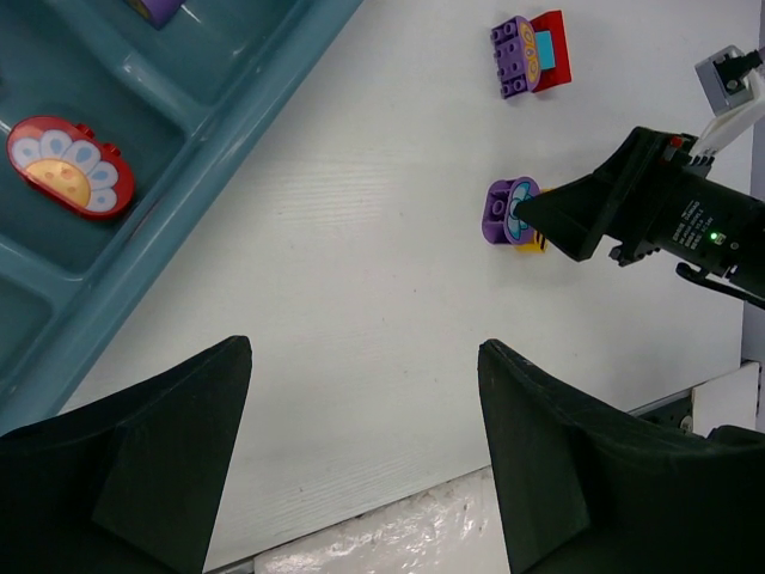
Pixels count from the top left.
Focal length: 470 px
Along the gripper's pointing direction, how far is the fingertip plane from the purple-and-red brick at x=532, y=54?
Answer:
Close to 13.4 inches.
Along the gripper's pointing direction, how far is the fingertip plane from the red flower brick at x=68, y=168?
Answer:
Close to 5.1 inches.
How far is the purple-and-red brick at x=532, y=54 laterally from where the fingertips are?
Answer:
About 5.5 inches to the right, I think.
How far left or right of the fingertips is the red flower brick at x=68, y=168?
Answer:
Around 6.4 inches to the left.
